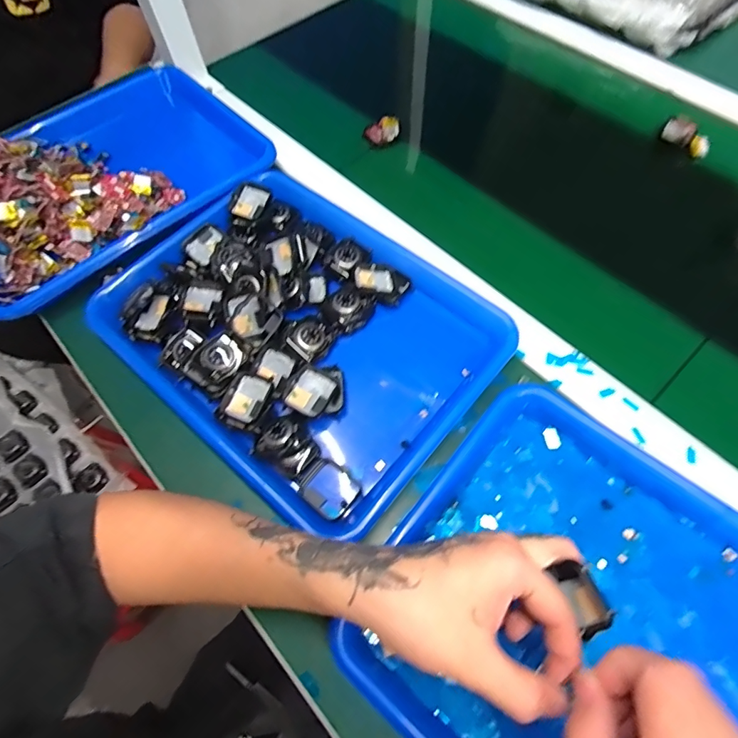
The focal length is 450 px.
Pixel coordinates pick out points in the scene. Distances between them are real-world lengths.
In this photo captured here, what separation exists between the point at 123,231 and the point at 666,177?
918 millimetres

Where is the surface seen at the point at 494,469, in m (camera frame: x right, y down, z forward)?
(0.099, 0.079, 0.357)

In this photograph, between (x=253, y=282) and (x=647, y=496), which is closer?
(x=647, y=496)

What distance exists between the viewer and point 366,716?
30.2cm

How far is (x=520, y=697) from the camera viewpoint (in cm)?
21.1

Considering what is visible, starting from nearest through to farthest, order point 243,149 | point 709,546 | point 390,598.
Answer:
point 390,598, point 709,546, point 243,149

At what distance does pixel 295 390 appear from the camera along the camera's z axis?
1.246ft

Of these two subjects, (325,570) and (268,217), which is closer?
(325,570)

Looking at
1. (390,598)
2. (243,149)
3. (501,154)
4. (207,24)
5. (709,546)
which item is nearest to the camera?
(390,598)

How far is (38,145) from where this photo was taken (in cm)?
50.6

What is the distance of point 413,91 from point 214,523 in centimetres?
88.4

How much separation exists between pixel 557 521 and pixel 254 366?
10.74 inches

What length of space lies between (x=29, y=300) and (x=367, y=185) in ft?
2.24

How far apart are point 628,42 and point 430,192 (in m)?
0.43

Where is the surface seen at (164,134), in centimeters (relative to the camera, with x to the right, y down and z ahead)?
(-27.1, -31.0, 59.6)

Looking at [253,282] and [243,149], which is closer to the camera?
[253,282]

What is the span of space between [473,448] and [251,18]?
1379mm

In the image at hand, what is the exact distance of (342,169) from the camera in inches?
35.26

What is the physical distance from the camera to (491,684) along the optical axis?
213mm

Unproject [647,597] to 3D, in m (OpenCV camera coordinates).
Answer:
(0.194, 0.160, 0.315)

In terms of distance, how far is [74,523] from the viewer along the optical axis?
29.5 centimetres

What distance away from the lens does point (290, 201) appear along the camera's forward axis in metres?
0.48

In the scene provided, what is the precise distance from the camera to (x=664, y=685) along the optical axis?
18.4 centimetres
